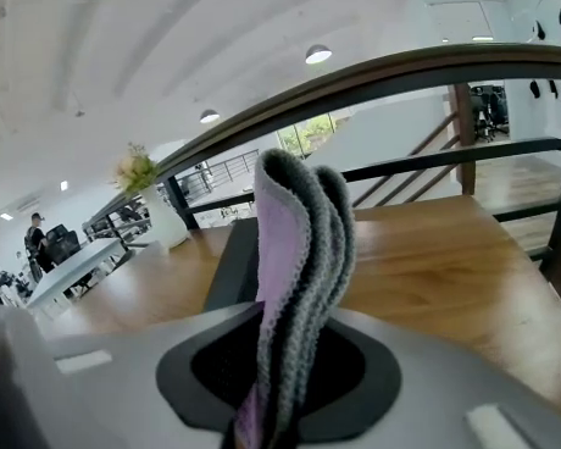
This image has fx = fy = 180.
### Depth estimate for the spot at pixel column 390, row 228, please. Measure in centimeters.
approximately 27.7 centimeters

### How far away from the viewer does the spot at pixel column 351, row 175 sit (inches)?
approximately 17.0 inches

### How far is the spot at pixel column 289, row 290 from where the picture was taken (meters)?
approximately 0.077 meters

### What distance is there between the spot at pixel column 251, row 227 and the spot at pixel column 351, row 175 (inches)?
approximately 12.7 inches

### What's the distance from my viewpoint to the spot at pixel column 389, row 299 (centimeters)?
approximately 17.7 centimeters

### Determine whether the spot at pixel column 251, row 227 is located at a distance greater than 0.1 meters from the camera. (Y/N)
Y

